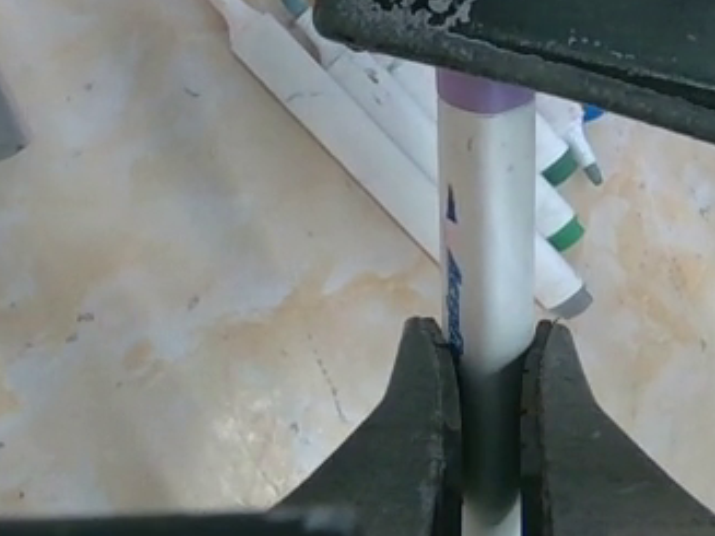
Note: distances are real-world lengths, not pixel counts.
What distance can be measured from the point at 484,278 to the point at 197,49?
5.07 inches

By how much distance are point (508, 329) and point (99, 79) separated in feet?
0.417

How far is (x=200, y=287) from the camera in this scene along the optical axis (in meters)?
0.212

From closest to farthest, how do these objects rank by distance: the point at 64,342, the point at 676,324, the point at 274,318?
the point at 64,342 → the point at 274,318 → the point at 676,324

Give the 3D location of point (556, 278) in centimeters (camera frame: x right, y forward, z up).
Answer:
(5.2, 24.3, -0.3)

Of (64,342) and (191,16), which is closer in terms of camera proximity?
(64,342)

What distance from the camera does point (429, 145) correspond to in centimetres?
23.6

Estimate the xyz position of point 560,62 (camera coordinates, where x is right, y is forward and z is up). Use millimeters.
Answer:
(22, 101, 23)

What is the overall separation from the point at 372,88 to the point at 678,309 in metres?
0.118

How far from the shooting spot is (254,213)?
0.221m

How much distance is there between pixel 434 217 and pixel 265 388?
5.8 centimetres

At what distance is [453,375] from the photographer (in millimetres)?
119

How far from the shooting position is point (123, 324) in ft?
0.668

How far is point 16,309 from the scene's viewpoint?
0.640 feet

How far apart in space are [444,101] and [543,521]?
53mm

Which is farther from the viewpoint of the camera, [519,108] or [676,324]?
[676,324]

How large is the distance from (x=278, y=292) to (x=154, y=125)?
0.149ft

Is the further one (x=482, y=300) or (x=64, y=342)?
(x=64, y=342)

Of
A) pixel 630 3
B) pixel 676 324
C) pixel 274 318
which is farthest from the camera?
pixel 676 324

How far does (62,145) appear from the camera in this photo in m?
0.205

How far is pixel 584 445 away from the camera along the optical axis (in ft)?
0.307

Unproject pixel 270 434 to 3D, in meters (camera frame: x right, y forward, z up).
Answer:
(-0.018, 0.213, -0.036)

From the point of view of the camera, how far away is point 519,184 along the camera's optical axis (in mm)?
111
